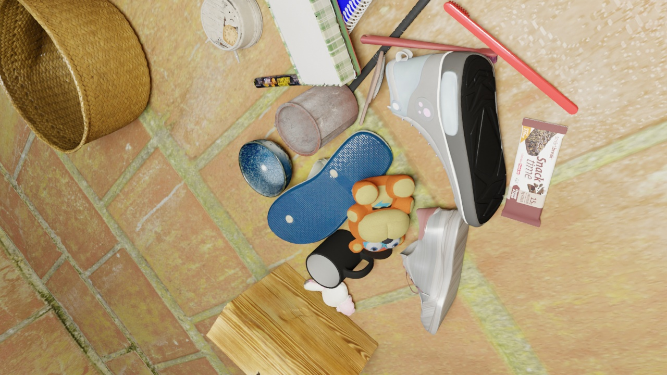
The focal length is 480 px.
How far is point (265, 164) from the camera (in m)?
0.877
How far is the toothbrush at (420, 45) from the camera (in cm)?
64.8
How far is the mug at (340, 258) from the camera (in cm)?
89.5
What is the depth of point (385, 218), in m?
0.740
